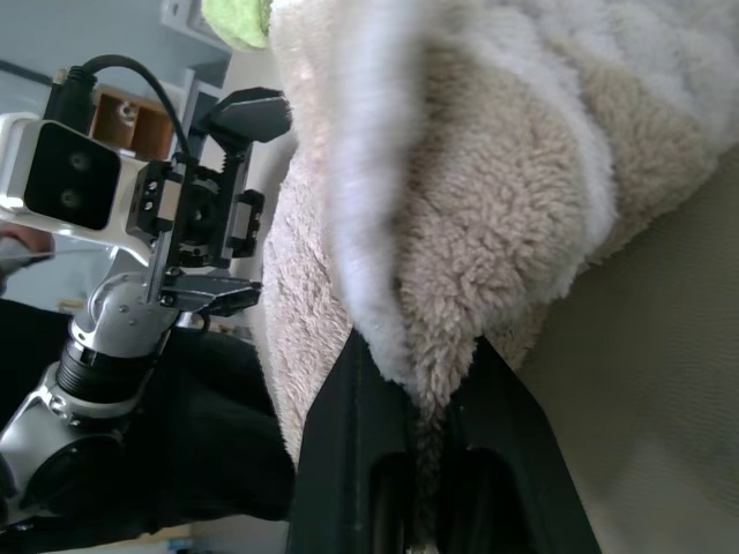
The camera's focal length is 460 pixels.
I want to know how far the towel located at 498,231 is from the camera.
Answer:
Around 2.4 inches.
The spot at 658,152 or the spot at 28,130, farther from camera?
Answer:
The spot at 28,130.
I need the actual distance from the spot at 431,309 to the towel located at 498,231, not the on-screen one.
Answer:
Around 0.5 inches.
